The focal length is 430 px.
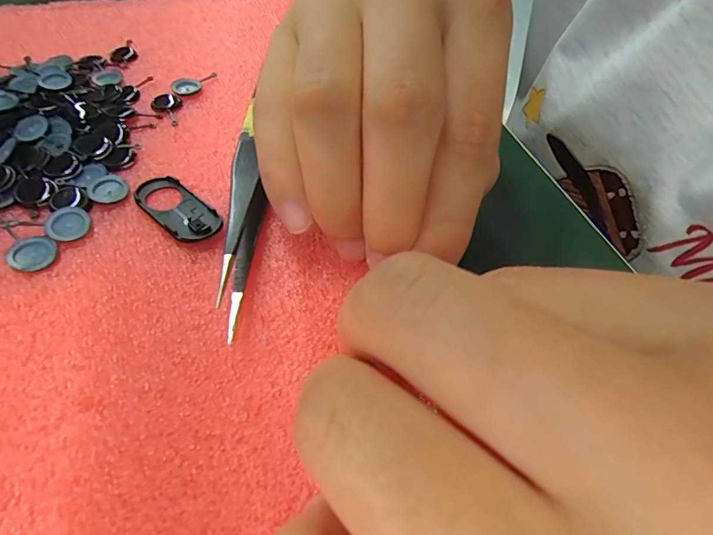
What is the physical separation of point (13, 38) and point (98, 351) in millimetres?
173

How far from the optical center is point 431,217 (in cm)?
10.2

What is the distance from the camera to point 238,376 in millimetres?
96

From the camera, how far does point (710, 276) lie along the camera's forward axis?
17.8 cm

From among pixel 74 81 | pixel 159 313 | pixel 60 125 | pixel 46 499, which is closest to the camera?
pixel 46 499

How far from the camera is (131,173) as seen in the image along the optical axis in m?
0.136

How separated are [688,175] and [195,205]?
0.188m

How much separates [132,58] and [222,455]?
16.8 cm

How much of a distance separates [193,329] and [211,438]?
0.087 feet

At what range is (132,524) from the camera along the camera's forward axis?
0.253ft

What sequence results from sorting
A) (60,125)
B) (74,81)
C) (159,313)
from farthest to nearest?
1. (74,81)
2. (60,125)
3. (159,313)

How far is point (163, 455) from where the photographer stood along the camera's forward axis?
3.33 inches

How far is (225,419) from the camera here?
0.295ft

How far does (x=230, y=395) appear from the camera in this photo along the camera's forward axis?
0.093m

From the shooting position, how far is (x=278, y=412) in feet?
0.299

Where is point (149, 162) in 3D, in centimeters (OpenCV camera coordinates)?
(-6.7, -3.3, 13.9)

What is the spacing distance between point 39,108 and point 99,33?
7.0 cm

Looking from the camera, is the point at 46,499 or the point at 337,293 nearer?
the point at 46,499

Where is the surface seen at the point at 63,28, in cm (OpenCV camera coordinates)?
(-13.2, -10.7, 19.5)

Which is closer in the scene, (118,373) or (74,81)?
(118,373)

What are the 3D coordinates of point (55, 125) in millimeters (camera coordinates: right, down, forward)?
(-97, -46, 140)

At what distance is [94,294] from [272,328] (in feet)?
0.149

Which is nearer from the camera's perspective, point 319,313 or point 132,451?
point 132,451
